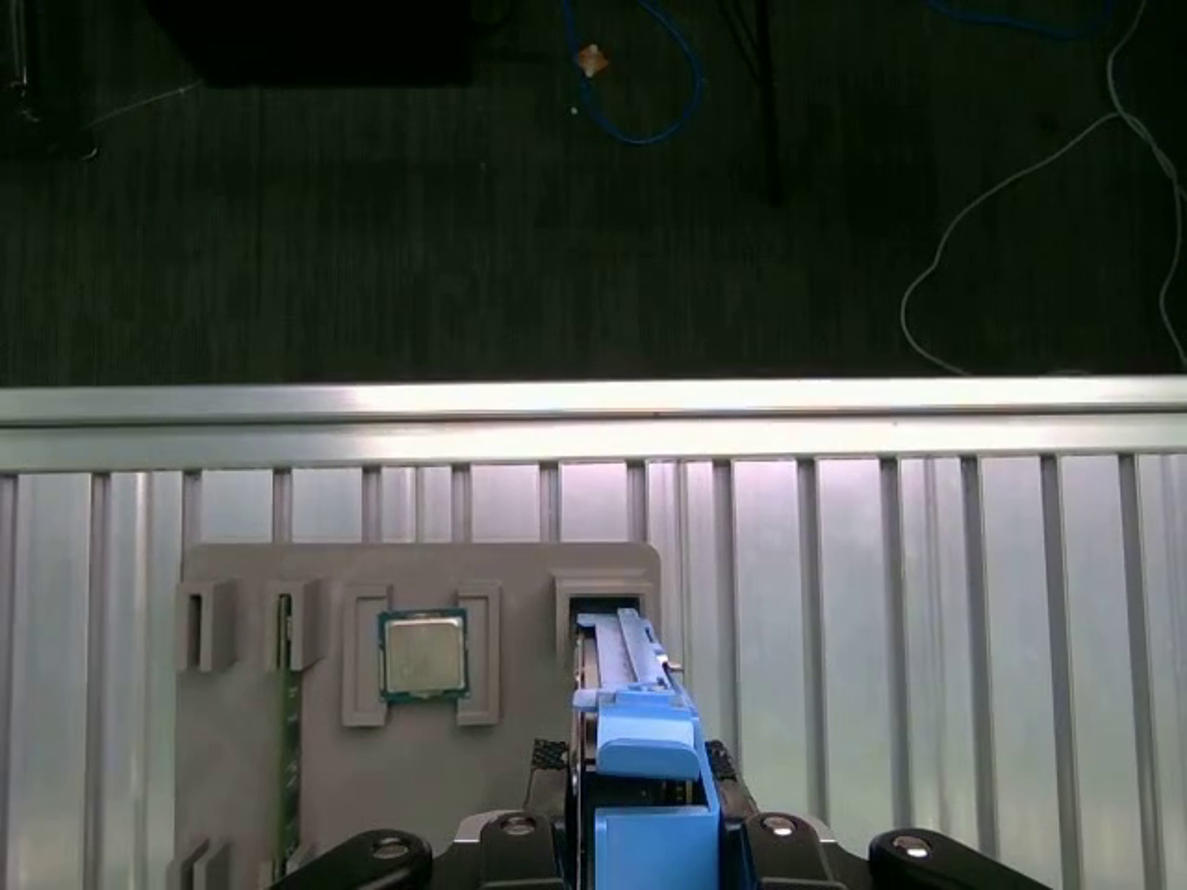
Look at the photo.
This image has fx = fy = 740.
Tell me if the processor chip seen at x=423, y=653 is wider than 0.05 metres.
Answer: Nope.
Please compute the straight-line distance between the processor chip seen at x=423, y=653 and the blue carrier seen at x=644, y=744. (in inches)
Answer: About 7.7 inches.
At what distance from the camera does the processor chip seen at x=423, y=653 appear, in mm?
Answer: About 304 millimetres.
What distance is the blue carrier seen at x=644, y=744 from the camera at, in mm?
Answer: About 127 millimetres.
